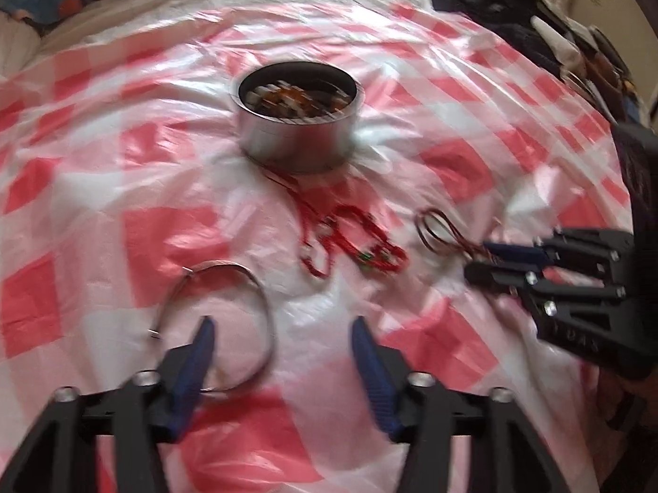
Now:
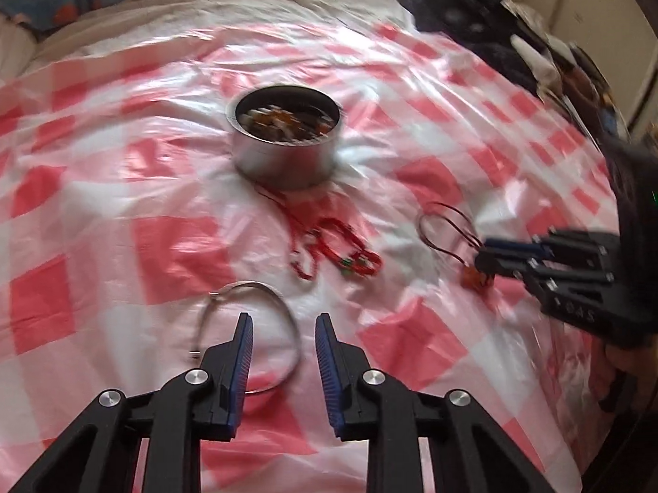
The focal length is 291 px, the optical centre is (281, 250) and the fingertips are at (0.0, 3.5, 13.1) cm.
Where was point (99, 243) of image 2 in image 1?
[85, 239]
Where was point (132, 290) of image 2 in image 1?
[119, 291]
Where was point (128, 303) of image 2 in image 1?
[114, 306]
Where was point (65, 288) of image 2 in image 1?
[53, 289]
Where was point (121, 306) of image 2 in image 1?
[106, 309]
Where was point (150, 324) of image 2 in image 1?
[137, 329]
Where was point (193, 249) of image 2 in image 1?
[189, 243]
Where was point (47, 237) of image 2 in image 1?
[37, 234]
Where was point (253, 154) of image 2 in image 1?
[260, 135]
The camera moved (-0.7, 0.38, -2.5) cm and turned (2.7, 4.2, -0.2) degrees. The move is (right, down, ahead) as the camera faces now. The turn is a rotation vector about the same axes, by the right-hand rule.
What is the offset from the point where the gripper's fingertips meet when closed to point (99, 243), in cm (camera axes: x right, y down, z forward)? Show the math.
In image 1: (85, 239)
Lens distortion: too large to triangulate
Estimated depth ≈ 15.1 cm
Right of the camera ≈ -11.0 cm
Down from the camera ≈ -0.4 cm
From the fingertips = (right, down, depth) - fingertips = (-11.0, -0.4, 15.1) - (0.0, 3.5, 13.1) = (-11.0, -3.9, 2.0) cm
Between the fingers? no
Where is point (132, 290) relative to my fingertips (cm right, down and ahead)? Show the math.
In image 1: (119, 291)
Lens distortion: too large to triangulate
Estimated depth ≈ 14.7 cm
Right of the camera ≈ -8.3 cm
Down from the camera ≈ 2.3 cm
From the fingertips = (right, down, depth) - fingertips = (-8.3, 2.3, 14.7) - (0.0, 3.5, 13.1) = (-8.3, -1.2, 1.6) cm
Between the fingers? no
